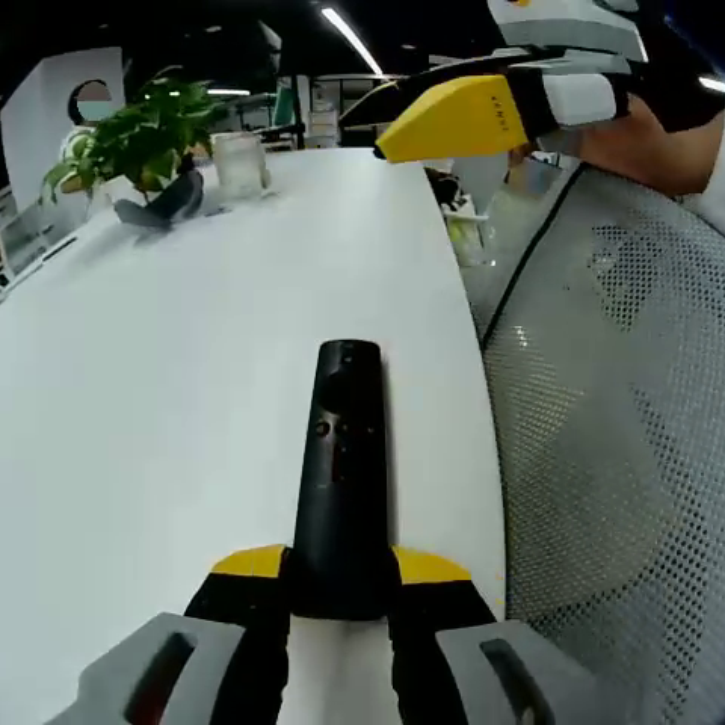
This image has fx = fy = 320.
Prompt: What's the camera's distance to the long black remote control? Use mm.
Response: Depth: 100 mm.

Prompt: For a two-finger grasp, how wide is the long black remote control? Use mm.
Response: My estimate is 36 mm.

